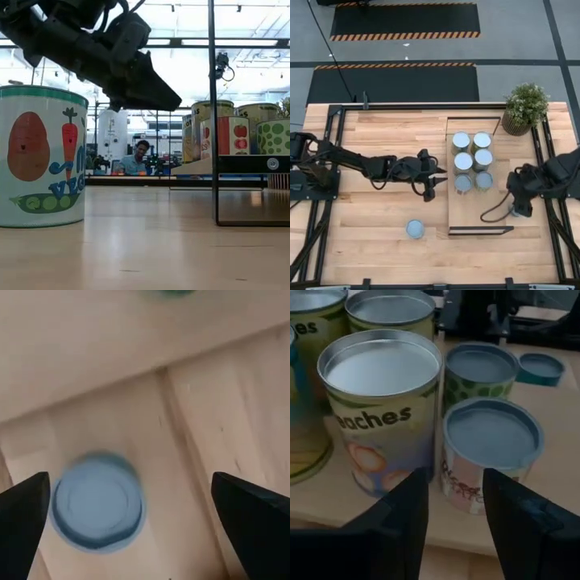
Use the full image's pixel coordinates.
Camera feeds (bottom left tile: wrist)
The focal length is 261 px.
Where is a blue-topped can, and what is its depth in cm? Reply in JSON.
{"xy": [97, 501], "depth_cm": 16.9}
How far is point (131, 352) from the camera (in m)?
0.144
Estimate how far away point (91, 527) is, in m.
0.171
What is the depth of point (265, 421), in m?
0.186
